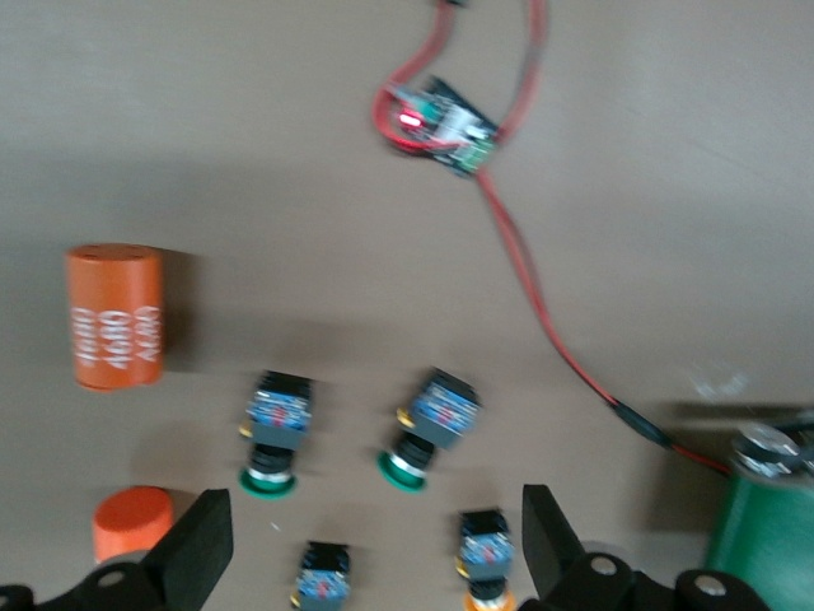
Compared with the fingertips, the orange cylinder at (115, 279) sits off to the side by fifteen centimetres left.
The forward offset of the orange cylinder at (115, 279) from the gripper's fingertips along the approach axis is eleven centimetres.
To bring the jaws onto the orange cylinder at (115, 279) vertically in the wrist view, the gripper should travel seven centimetres up.
